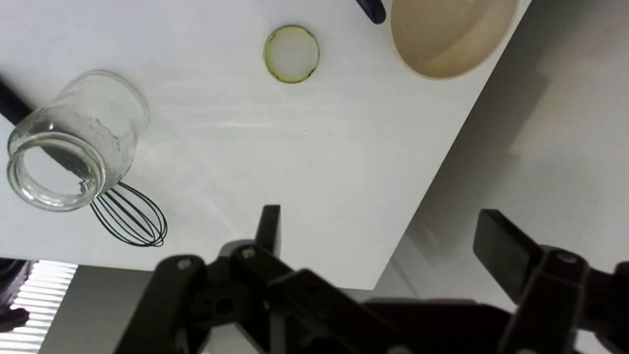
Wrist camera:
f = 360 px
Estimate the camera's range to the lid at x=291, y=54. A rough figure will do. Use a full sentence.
The distance between the lens and the lid at x=291, y=54 is 43 centimetres.
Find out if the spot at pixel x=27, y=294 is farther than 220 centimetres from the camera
no
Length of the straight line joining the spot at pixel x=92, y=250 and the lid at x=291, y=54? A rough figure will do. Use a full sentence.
The distance of the spot at pixel x=92, y=250 from the lid at x=291, y=54 is about 38 centimetres.
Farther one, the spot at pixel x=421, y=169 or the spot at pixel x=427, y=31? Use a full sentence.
As for the spot at pixel x=421, y=169 and the spot at pixel x=427, y=31, the farther away is the spot at pixel x=421, y=169.
